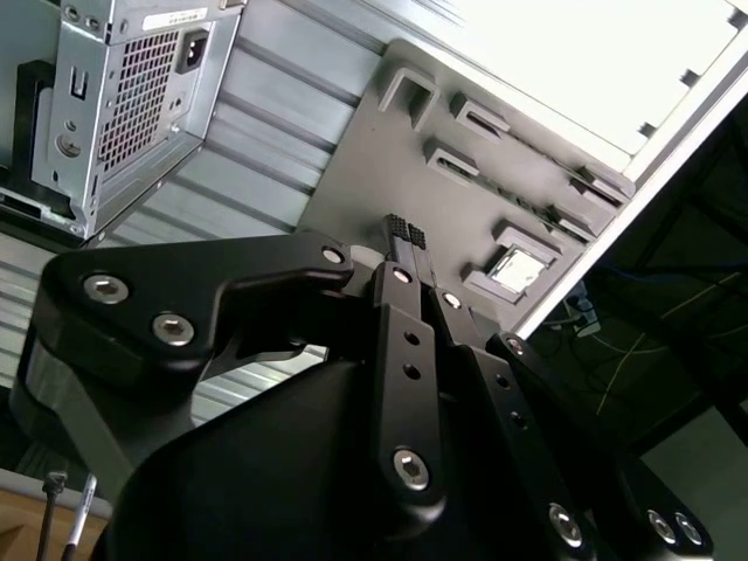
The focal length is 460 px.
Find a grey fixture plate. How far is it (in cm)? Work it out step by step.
Position in the image: (378, 175)
Edges: (346, 130), (582, 250)
Size in pixels = √((582 - 346)² + (250 - 130)²) = 265 px
Physical size ≈ 21.8 cm
Depth = focal length · physical size / size in pixels = 460 · 21.8 / 265 = 37.8 cm
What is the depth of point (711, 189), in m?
1.20
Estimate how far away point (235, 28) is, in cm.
30.6
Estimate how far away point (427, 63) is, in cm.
31.4
